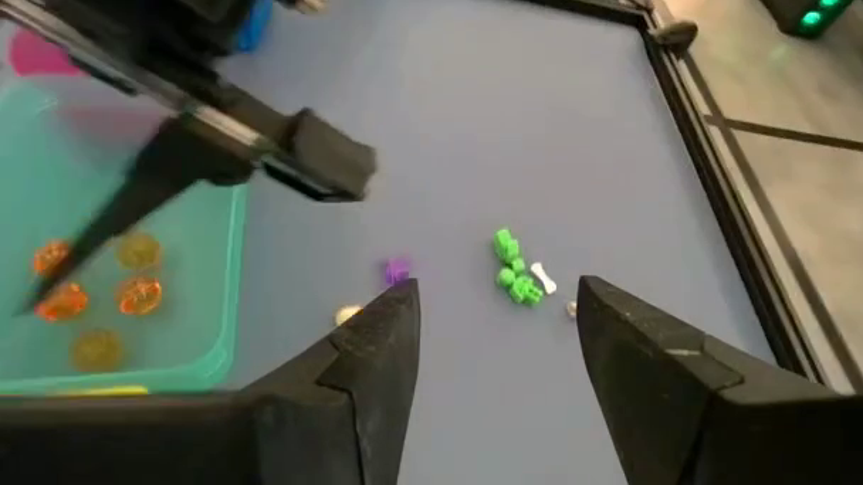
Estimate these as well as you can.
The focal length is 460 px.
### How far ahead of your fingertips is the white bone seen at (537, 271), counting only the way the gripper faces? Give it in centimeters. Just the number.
22.3

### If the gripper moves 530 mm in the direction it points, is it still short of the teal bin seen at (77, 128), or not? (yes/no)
No.

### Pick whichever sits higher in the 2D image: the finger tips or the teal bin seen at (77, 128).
The teal bin seen at (77, 128).

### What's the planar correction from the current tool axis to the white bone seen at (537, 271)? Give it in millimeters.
right 54, down 97

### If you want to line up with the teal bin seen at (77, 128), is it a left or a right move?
left

